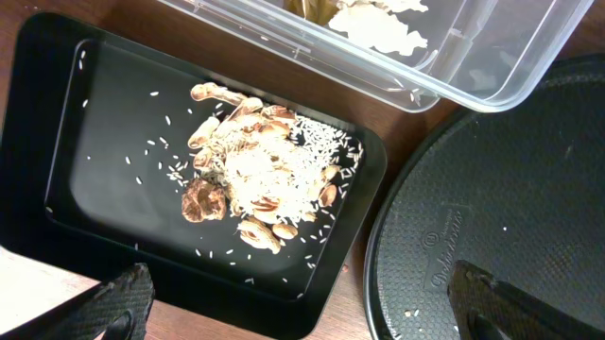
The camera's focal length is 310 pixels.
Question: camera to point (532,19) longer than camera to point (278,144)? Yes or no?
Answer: no

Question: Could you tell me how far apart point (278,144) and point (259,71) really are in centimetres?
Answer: 6.1

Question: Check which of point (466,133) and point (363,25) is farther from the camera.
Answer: point (466,133)

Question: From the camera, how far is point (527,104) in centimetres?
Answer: 24.7

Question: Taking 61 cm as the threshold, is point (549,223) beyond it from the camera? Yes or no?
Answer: no

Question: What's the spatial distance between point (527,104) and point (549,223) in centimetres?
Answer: 10.9

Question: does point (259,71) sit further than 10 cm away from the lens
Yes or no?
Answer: yes

